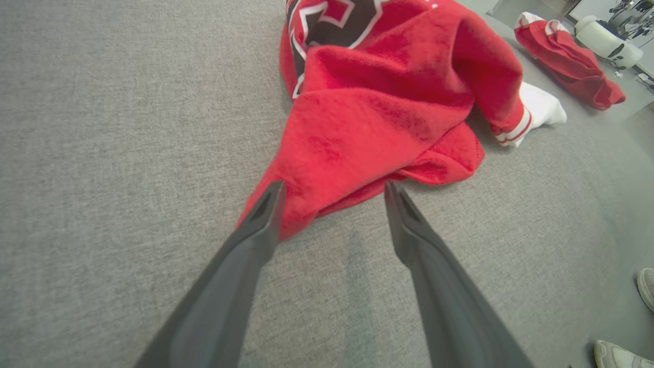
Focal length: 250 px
distance from camera to the point at [168, 46] (metres)? 0.149 m
How far away from the viewer does the point at [531, 78] sit (metres)? 0.309 m
What's the as-the-crow-flies distance from the point at [98, 326] to the point at [168, 46] (metres)? 0.150 m
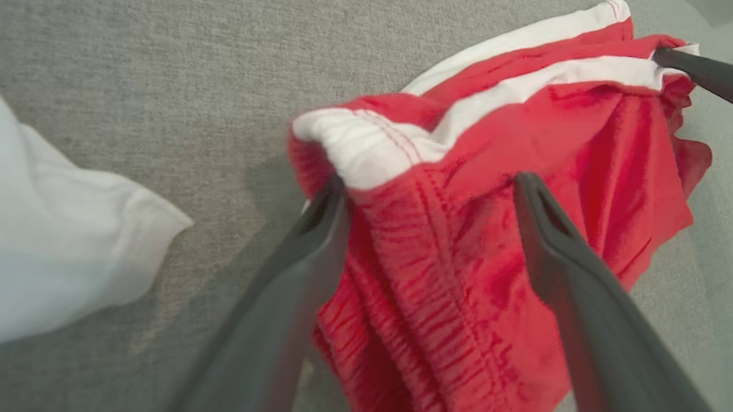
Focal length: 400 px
distance from camera to the point at [625, 218] (metres)? 0.183 m
How far away from the viewer does the point at [384, 374] sit (metres)? 0.118 m
What's the as-the-crow-flies distance from the point at [355, 60] to the point at [36, 28] (metres)? 0.090 m
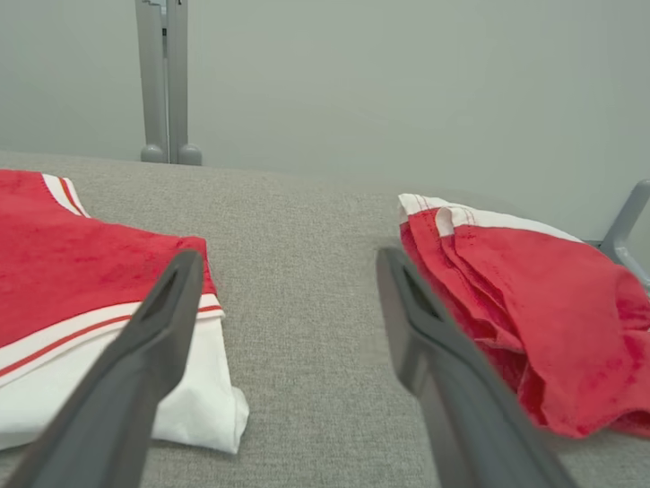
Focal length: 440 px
distance from camera to the point at [341, 365] (metres)? 0.249 m
How far away from the viewer does the point at [395, 47] sit (metres)? 0.694 m
What's the as-the-crow-flies distance from the point at [333, 268] to the point at [347, 407] (metres)? 0.110 m
